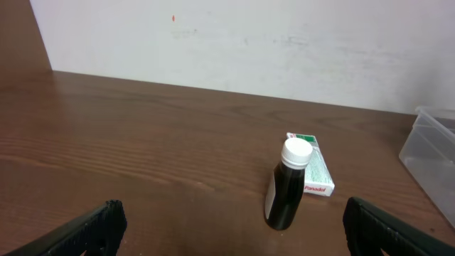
What's the distance between the gripper's fingertips and the bottle (cm)? No need to be exact. Don't use digits.
Seventeen centimetres
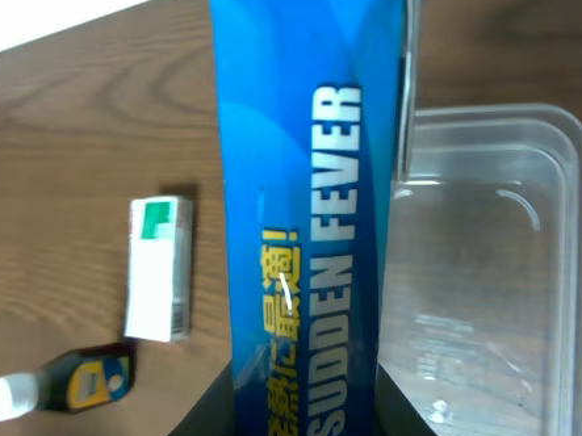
What's the distance between the gripper's fingertips and the blue packet (cm)? No need to be exact. Don't use digits.
Six centimetres
